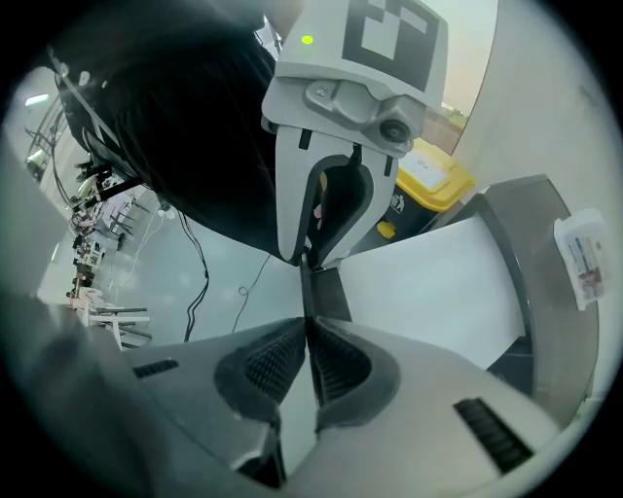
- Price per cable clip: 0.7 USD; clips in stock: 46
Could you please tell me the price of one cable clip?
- 0.7 USD
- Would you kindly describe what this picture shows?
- A fisheye view shows two grey and white grippers meeting around a thin dark object, with a white sheet-like surface, a yellow-lidded black bin, dark fabric and cables on a pale floor around them.
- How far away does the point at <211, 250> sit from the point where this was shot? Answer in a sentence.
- By my estimate, the point at <211, 250> is 118 cm from the camera.
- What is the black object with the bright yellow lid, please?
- A storage bin
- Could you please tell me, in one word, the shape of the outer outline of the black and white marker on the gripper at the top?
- Square
